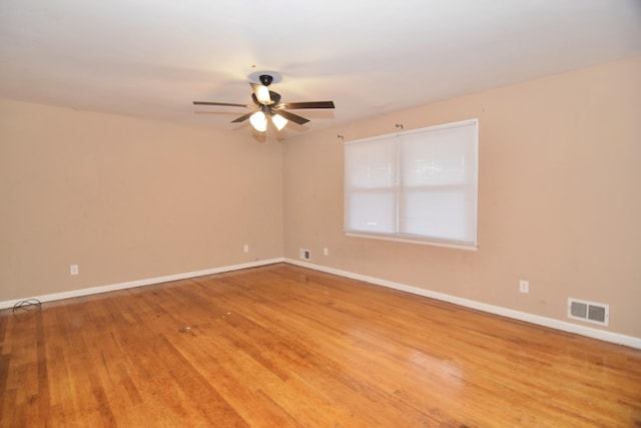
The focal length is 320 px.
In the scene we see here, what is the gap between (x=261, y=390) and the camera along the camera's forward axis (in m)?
2.12

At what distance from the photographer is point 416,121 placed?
407cm

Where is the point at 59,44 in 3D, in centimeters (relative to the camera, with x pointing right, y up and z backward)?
(-193, 125, -237)

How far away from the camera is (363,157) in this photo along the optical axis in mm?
4668

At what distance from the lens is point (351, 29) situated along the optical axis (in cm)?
221

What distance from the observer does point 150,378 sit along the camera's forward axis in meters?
2.27

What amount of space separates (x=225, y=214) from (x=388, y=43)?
3.96 metres

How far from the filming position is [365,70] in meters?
2.92

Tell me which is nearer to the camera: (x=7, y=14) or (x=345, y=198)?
(x=7, y=14)

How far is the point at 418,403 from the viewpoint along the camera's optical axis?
1.99 m

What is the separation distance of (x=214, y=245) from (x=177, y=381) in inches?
130

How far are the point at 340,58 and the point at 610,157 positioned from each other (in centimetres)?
247

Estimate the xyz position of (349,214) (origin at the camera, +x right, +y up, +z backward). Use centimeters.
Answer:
(44, 0, -493)

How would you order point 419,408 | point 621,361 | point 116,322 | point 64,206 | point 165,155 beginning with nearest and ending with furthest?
point 419,408
point 621,361
point 116,322
point 64,206
point 165,155

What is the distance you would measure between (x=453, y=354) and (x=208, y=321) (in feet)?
7.70

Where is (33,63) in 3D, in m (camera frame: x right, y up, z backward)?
(-2.41, 1.26, -2.69)

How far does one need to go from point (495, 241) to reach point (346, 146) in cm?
247

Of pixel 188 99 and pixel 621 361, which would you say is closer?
pixel 621 361

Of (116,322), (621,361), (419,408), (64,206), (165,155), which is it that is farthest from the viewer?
(165,155)

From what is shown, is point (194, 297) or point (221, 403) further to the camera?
point (194, 297)

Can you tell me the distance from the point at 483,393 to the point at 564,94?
2720 millimetres

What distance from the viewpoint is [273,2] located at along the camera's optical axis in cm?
190

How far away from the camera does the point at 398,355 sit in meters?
2.58
